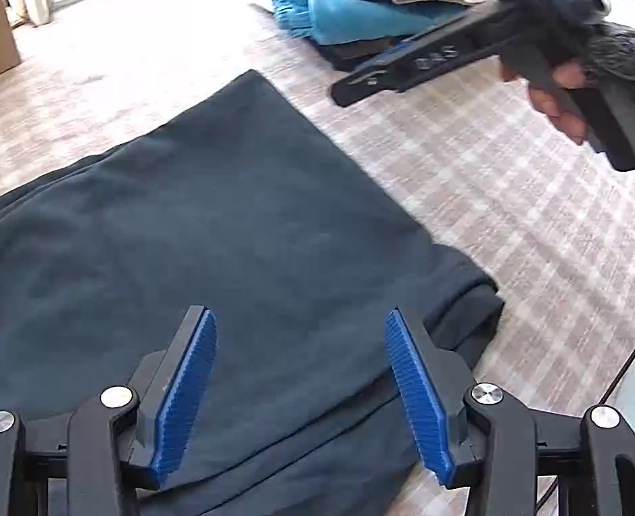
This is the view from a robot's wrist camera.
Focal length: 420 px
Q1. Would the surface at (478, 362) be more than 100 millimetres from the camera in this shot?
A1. yep

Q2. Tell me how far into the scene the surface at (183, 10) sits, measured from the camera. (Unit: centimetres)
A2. Depth: 38.4 centimetres.

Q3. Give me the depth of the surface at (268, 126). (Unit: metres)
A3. Roughly 0.288 metres.

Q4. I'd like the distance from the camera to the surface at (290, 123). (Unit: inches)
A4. I'd estimate 11.6 inches.

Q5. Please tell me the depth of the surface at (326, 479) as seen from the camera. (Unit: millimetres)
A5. Somewhere near 190 millimetres.

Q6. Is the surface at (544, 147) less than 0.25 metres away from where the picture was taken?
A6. nope

